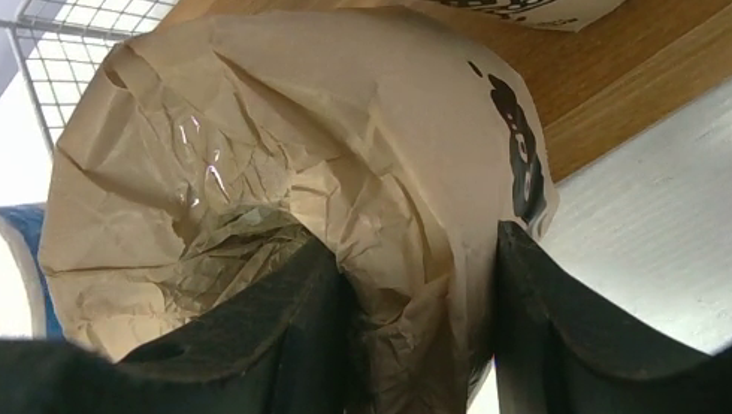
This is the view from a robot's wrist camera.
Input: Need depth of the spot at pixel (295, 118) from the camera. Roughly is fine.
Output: 11 cm
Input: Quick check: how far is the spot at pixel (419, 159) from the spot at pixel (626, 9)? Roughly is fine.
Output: 15 cm
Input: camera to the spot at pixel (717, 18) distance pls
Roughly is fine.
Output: 19 cm
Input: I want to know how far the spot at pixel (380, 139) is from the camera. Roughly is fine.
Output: 10 cm
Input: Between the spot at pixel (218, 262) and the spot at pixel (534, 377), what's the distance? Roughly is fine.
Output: 7 cm
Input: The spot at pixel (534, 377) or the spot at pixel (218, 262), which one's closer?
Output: the spot at pixel (534, 377)
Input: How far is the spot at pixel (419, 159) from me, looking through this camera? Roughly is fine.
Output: 10 cm
